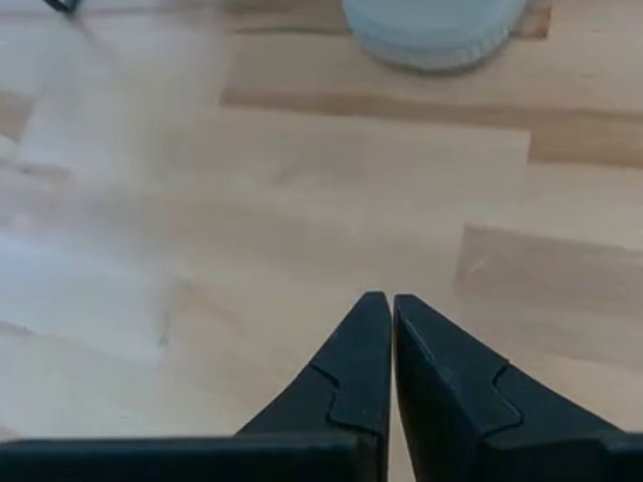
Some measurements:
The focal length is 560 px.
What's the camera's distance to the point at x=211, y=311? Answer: about 10.0 inches
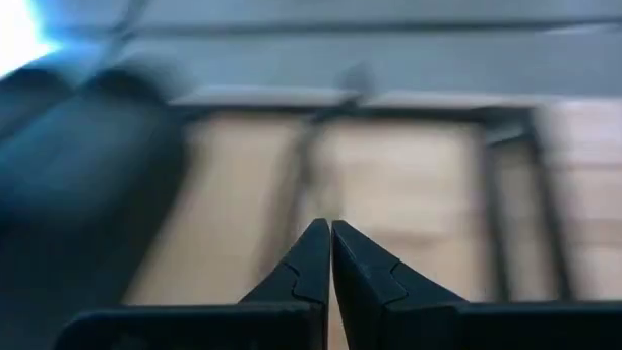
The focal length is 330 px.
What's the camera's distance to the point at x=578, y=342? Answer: about 1.4 inches
